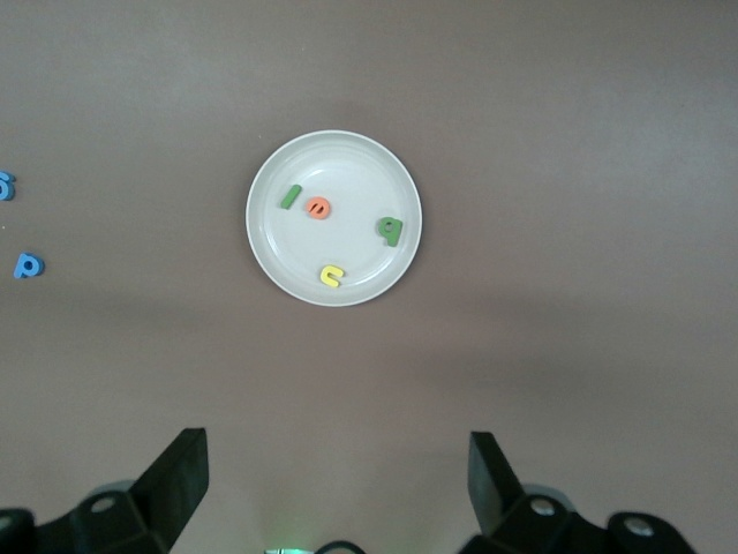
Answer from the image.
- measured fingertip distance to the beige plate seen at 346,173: 15.4 inches.
